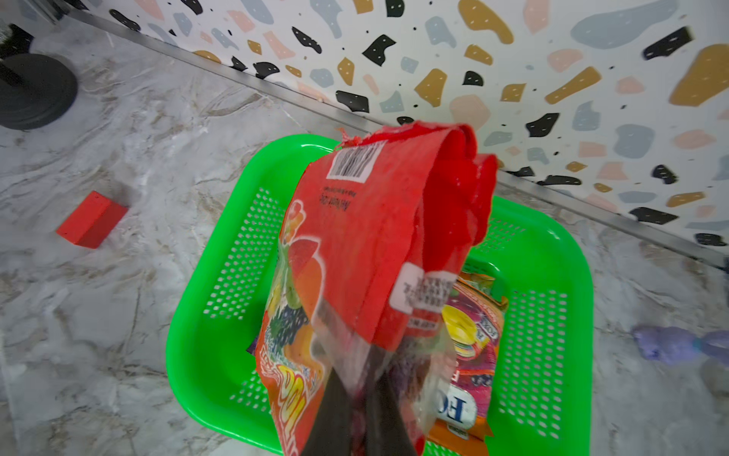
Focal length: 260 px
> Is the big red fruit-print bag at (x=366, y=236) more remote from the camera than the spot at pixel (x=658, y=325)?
No.
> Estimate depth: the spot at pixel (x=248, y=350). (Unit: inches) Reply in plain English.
10.9 inches, roughly.
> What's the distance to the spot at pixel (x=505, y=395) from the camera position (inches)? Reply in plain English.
11.6 inches from the camera.
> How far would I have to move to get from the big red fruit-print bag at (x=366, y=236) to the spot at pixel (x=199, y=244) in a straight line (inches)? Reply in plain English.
Just about 12.9 inches.
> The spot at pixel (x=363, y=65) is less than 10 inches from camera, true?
No.
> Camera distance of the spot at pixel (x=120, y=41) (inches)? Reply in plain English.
Maybe 16.1 inches.
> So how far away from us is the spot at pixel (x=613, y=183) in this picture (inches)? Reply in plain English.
Looks like 14.6 inches.
